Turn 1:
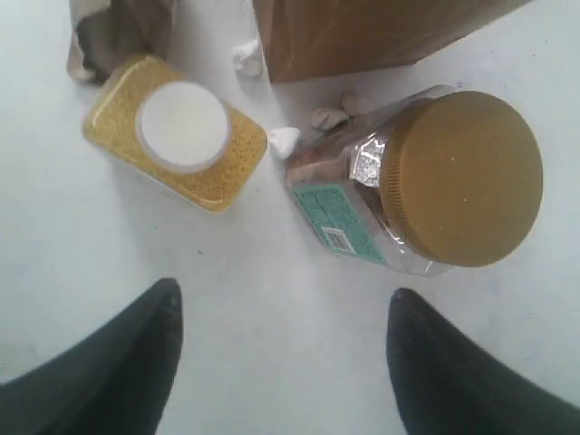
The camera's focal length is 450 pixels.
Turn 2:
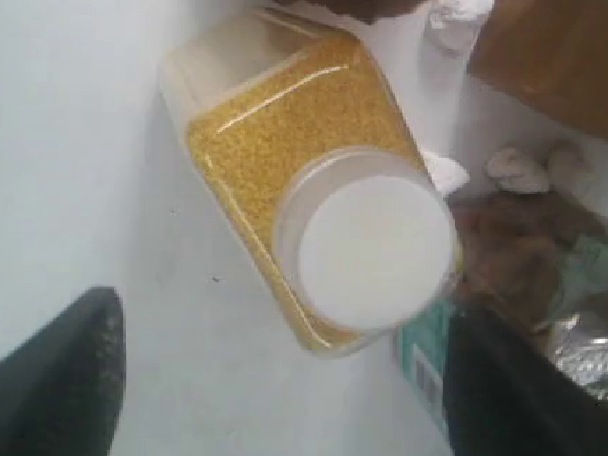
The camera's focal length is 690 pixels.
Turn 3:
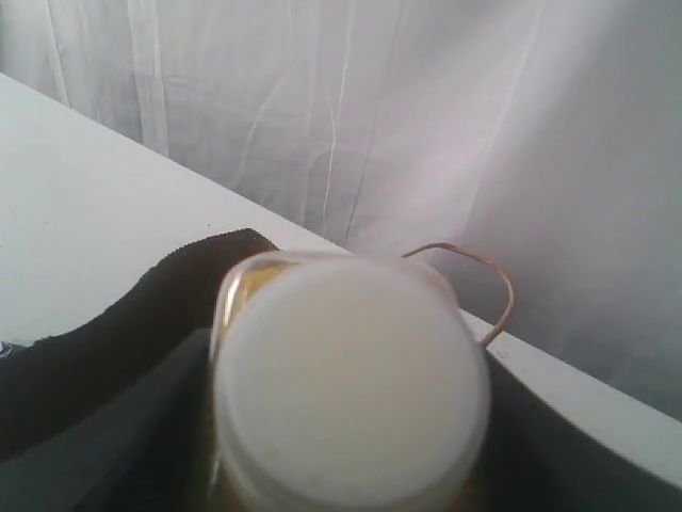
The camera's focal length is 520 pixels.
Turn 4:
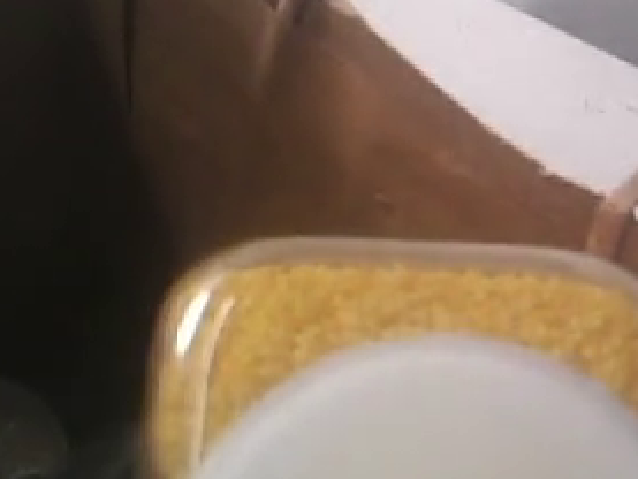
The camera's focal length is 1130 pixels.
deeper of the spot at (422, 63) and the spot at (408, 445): the spot at (422, 63)
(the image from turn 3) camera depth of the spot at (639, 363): 0.61m
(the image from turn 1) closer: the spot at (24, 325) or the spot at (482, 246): the spot at (482, 246)
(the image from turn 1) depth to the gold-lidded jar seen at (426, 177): 0.22m
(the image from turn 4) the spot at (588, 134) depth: 0.53m
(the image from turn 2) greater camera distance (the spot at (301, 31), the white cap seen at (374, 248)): the spot at (301, 31)
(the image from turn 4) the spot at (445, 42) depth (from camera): 0.56m
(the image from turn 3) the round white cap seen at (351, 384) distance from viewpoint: 0.08m
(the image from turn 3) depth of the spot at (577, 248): 0.59m
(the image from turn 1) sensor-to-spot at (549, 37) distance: 0.46m
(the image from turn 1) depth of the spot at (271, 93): 0.37m
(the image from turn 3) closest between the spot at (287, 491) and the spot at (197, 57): the spot at (287, 491)
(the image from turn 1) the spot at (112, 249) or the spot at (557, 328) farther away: the spot at (557, 328)
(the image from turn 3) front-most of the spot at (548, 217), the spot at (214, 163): the spot at (548, 217)
